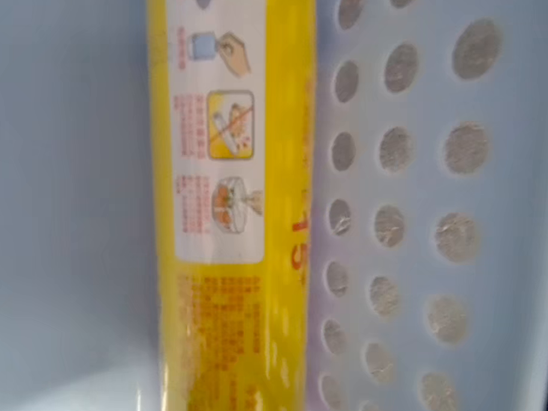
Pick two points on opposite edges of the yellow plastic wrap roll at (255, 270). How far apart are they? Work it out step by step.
Actual span ≈ 3.3 cm
Edge pixels: (159, 270), (307, 270)
Span in pixels = 307 - 159 = 148 px
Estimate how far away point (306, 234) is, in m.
0.090
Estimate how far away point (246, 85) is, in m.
0.078
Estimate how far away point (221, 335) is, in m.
0.085
